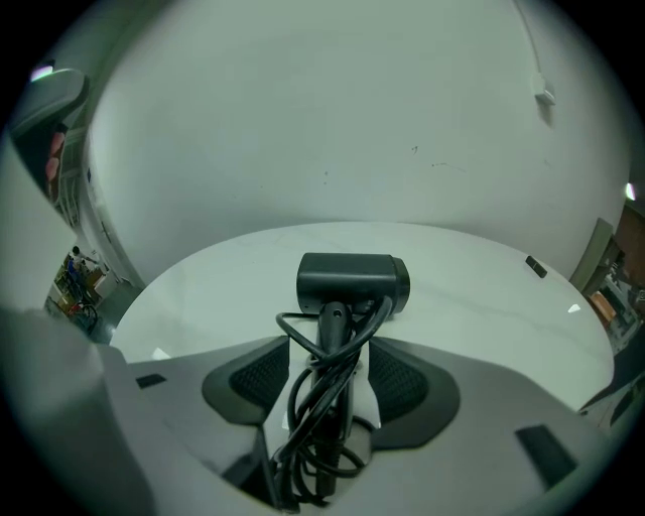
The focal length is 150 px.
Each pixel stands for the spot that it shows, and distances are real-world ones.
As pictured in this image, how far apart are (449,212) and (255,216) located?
65.2 cm

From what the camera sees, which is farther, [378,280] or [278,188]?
[278,188]

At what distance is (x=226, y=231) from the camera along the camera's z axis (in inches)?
22.38

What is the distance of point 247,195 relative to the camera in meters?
0.469

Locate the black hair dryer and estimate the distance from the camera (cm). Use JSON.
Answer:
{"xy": [353, 283], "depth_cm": 15.1}

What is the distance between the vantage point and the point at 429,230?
382 mm

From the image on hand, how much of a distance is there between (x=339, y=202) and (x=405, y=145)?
0.245 metres

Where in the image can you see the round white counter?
[485,292]

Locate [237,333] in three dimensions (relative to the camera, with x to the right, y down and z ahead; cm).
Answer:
(-12.4, 10.6, 18.9)

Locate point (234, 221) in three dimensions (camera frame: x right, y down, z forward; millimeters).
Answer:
(-350, -150, 536)

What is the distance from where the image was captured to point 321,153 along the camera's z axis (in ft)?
1.211

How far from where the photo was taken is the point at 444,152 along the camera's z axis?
0.298 meters

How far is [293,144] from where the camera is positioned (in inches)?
14.34

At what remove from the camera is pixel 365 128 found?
313 mm

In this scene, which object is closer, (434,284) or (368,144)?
(434,284)

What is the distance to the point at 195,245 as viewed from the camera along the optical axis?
648 millimetres

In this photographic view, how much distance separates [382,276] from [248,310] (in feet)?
0.664

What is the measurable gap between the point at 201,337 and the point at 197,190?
595 millimetres

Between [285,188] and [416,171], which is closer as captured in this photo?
[416,171]
